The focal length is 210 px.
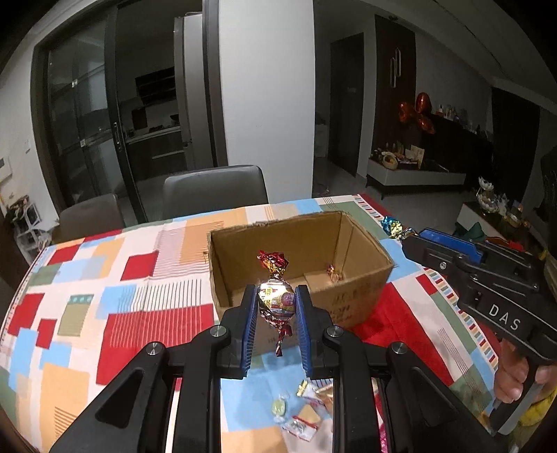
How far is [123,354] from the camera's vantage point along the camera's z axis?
0.280m

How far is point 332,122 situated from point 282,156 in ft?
7.612

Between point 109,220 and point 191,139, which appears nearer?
point 109,220

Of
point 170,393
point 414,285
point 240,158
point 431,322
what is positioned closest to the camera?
point 170,393

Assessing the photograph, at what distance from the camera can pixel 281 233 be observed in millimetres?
353

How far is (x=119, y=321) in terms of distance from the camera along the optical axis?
0.337 meters

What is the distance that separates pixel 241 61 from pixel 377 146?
1980mm

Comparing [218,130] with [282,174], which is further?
[282,174]

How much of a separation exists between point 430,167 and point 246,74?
101.47 inches

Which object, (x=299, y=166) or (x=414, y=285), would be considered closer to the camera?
(x=414, y=285)

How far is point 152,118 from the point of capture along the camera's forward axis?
2784 millimetres

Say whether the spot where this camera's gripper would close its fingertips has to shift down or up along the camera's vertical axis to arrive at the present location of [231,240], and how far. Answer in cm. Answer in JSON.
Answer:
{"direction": "up", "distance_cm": 2.9}

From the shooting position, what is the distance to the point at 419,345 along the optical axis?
289mm

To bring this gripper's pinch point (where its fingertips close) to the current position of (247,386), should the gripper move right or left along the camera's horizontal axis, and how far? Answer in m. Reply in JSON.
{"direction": "left", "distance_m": 0.043}

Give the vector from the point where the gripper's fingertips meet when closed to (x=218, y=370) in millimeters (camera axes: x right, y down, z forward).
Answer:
(-20, 11, -69)

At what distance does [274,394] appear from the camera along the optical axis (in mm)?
253

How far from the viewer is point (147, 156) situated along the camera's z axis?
2.755m

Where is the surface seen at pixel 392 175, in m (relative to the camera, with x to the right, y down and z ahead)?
(1.319, -0.695, 2.092)

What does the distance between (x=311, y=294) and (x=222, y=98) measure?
4.194ft

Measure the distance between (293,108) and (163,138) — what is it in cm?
244.6

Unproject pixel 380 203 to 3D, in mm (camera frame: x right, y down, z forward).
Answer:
(1188, -378, 2209)

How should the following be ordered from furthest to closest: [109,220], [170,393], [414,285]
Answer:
[109,220]
[414,285]
[170,393]

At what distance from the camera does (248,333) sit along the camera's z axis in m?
0.080

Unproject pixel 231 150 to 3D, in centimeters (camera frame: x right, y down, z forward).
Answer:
(-29.0, -55.8, 128.8)

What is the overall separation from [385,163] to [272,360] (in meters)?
2.355

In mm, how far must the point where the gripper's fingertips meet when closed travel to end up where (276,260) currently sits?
20

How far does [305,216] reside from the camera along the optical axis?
0.351m
